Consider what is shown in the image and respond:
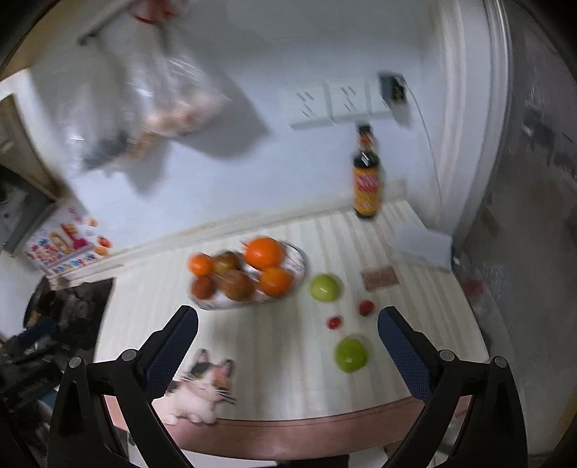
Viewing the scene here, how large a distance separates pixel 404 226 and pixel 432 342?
10.41 inches

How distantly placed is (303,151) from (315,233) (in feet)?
0.657

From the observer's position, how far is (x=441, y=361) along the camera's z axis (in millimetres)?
59

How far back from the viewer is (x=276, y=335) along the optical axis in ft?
1.307

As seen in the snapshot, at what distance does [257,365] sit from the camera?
1.198 feet

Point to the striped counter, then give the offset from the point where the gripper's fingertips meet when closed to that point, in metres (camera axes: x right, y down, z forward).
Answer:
[289, 346], offset (0.003, 0.149, 0.251)

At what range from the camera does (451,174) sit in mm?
363

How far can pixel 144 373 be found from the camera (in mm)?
57

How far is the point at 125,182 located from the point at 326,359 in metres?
0.612

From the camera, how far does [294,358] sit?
36.1 cm

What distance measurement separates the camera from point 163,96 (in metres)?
0.247

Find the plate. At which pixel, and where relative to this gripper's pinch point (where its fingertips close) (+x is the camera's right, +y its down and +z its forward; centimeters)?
(301,265), offset (2.9, 0.6, 33.3)

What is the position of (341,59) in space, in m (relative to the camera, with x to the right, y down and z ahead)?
(0.103, -0.351, 0.303)

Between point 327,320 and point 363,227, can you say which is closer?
point 327,320

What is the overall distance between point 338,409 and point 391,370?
11.0cm

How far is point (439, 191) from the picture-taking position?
1.401 feet

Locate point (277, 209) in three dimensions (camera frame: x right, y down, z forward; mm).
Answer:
(-25, -93, 576)

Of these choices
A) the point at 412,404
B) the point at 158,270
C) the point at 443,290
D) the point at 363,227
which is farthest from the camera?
the point at 158,270

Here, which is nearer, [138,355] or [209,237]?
[138,355]
